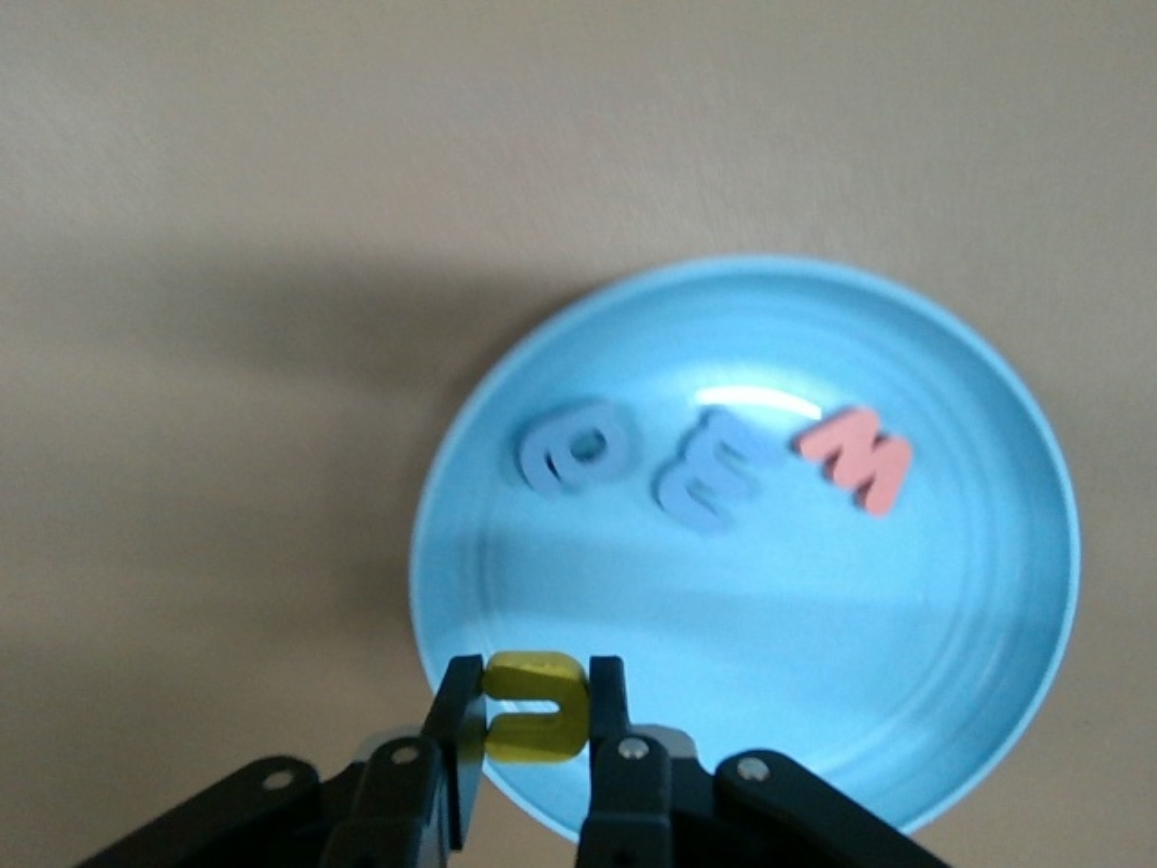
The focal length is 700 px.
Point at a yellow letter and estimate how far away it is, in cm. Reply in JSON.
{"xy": [570, 706], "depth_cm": 14.7}
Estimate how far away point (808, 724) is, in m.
0.235
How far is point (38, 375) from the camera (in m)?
0.220
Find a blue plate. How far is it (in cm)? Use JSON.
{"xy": [940, 688], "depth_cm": 22.6}
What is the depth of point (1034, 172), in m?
0.204
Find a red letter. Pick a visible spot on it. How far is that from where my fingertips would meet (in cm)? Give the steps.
Where the fingertips would meet: pixel (536, 691), depth ≈ 16.4 cm
Red letter: pixel (859, 458), depth ≈ 21.1 cm
Forward = object depth - fingertip depth = 21.1 - 16.4 = 4.7 cm
Right of the fingertips ≈ 9.5 cm
Down from the fingertips ≈ -5.3 cm
Straight-line distance = √(forward² + right² + down²) = √(4.7² + 9.5² + (-5.3)²) = 11.9 cm
